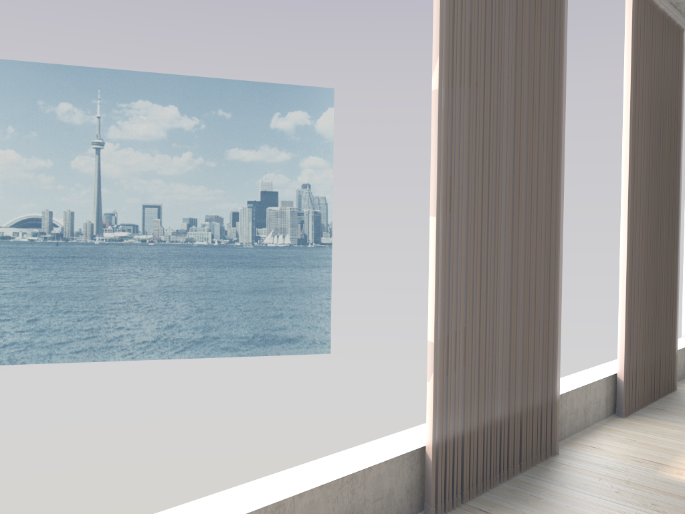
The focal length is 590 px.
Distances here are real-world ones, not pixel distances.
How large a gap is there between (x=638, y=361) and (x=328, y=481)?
2.76 meters

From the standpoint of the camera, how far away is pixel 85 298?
29613mm

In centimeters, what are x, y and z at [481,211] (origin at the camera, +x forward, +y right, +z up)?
(252, 59, 19)

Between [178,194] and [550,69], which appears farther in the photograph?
[178,194]

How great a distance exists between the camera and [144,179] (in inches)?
1190

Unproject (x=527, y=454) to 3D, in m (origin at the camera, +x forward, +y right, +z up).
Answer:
(2.84, 0.88, -0.94)

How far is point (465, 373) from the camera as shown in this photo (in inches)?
96.0

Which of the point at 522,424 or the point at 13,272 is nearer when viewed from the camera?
the point at 522,424

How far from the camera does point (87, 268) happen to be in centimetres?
2960

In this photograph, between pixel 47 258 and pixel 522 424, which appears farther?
pixel 47 258

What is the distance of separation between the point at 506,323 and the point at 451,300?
18.4 inches

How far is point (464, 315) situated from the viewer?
245 cm

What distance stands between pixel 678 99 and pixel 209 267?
28460 mm

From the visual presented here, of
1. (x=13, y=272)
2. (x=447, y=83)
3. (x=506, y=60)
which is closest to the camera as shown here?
(x=447, y=83)

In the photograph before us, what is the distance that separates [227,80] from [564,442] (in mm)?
30666

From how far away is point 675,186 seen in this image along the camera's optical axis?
173 inches

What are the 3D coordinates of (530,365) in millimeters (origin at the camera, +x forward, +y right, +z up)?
(2831, 896, -516)

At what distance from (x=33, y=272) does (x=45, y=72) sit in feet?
31.9

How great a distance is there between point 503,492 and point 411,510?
49cm

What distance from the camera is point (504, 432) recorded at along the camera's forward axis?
8.81 feet

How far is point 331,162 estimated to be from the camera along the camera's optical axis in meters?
32.8

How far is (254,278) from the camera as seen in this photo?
31820mm

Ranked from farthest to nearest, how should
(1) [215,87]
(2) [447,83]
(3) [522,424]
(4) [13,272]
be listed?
1. (1) [215,87]
2. (4) [13,272]
3. (3) [522,424]
4. (2) [447,83]
